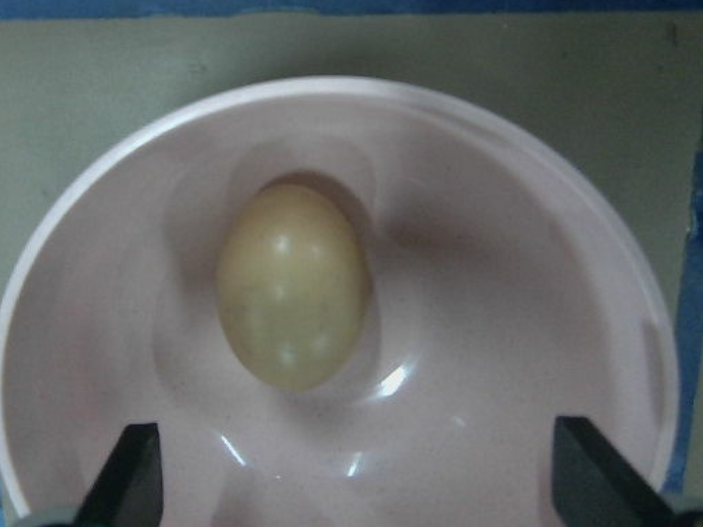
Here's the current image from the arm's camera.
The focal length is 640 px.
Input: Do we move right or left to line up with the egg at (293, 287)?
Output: Hmm, left.
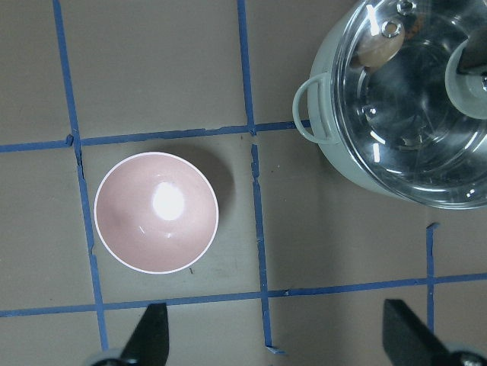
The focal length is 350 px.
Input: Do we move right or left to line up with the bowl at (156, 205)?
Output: Hmm, left.
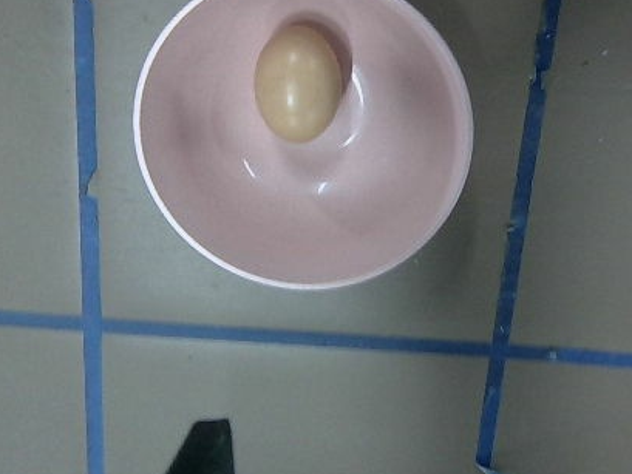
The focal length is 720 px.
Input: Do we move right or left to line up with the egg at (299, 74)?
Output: Hmm, left.
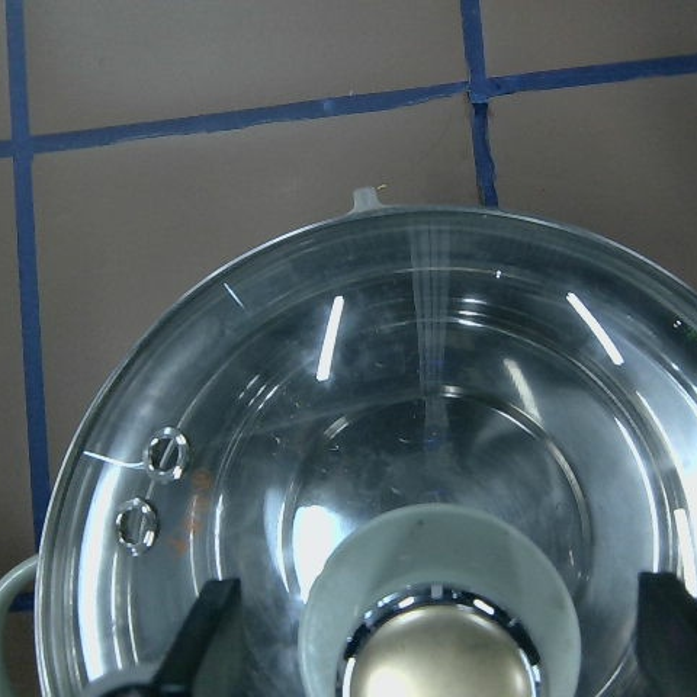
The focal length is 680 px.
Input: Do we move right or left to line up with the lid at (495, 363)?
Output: Hmm, right.
